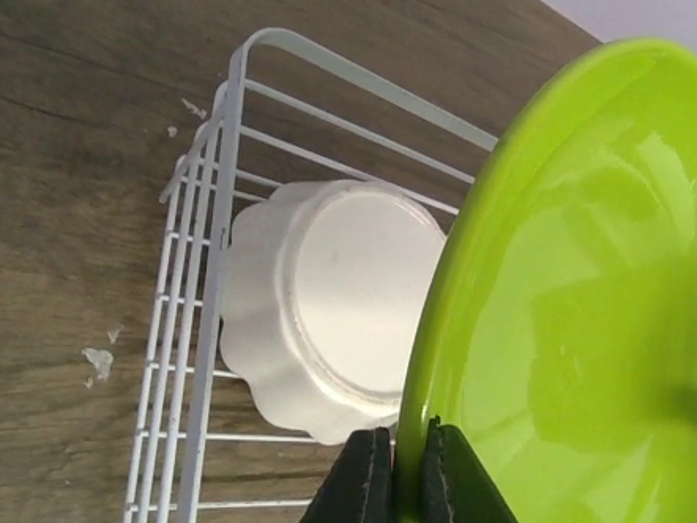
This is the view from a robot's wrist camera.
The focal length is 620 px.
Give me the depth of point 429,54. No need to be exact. 47 centimetres
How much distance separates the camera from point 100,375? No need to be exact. 28 centimetres
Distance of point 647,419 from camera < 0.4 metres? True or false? true
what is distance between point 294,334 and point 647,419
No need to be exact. 15 centimetres
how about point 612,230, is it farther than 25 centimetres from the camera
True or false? false
